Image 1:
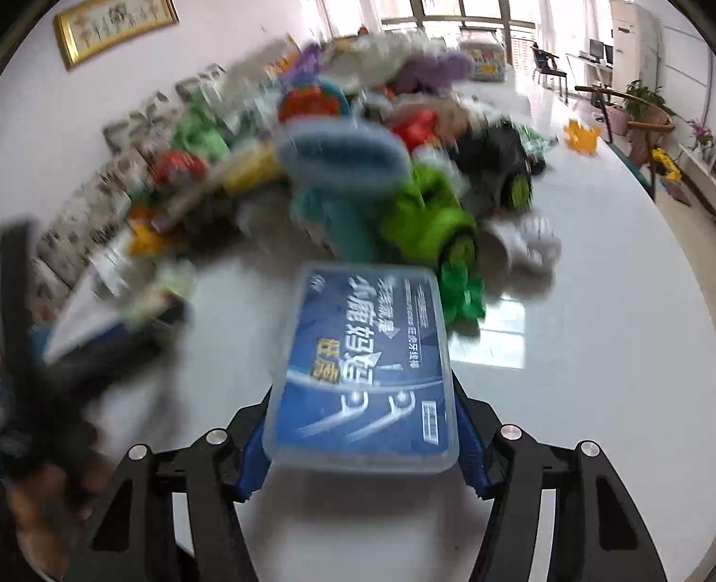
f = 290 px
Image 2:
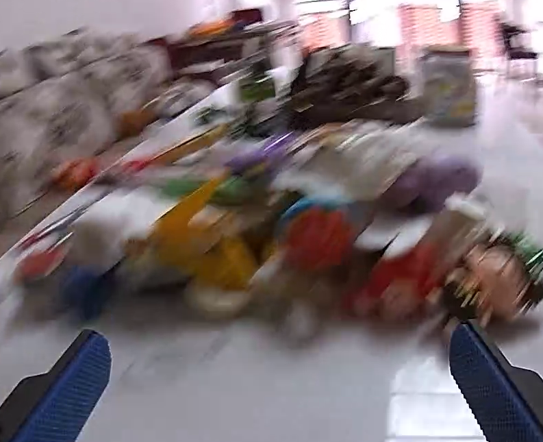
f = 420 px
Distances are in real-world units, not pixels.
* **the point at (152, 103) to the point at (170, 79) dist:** 472 mm
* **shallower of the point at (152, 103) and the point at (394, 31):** The point at (152, 103)
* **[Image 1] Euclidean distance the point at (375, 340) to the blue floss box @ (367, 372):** 13 mm
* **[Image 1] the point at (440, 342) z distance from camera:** 96 mm
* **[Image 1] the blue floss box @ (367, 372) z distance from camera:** 87 mm
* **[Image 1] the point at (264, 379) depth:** 144 mm
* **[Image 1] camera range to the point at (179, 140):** 227 mm
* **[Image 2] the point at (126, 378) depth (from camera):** 316 mm
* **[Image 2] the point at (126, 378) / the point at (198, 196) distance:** 167 mm
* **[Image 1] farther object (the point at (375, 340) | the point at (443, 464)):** The point at (375, 340)
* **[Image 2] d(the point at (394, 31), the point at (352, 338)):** 4702 mm
